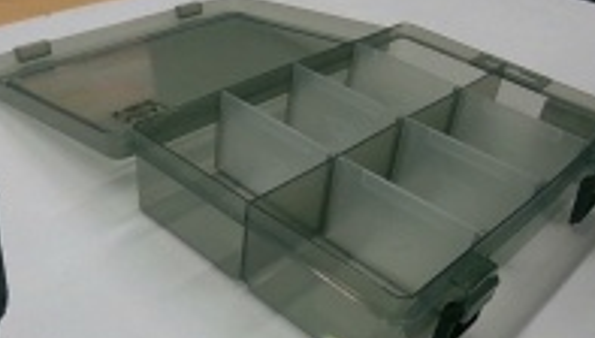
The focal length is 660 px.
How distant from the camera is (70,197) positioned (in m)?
0.28

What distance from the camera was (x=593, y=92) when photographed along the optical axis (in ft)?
1.46

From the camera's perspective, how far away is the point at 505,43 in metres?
0.50

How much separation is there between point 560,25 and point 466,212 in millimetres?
331

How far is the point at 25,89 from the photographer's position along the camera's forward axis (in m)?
0.34

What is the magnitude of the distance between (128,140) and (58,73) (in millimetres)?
133

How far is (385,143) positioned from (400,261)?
0.06 m

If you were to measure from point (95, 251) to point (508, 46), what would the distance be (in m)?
0.35

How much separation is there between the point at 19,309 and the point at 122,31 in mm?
240

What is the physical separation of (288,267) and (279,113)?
117 millimetres

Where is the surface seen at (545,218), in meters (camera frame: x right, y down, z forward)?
(0.114, 0.023, 0.307)

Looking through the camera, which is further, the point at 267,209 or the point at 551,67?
the point at 551,67

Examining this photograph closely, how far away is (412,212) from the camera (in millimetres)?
239

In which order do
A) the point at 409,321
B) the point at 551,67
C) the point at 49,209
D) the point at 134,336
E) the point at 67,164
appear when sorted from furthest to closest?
the point at 551,67 > the point at 67,164 > the point at 49,209 > the point at 134,336 > the point at 409,321

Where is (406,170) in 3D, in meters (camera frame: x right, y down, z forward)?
(0.048, 0.001, 0.294)

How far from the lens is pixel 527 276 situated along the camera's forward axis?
0.904 ft

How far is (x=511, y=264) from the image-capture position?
0.925 feet

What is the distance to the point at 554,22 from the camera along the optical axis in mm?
551

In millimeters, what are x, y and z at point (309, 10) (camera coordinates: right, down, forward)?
(8, -112, 477)

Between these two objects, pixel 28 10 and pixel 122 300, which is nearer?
pixel 122 300

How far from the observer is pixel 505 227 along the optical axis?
23.5cm

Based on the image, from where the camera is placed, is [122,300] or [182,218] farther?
[182,218]

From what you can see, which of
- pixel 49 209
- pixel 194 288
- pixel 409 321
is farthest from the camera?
pixel 49 209
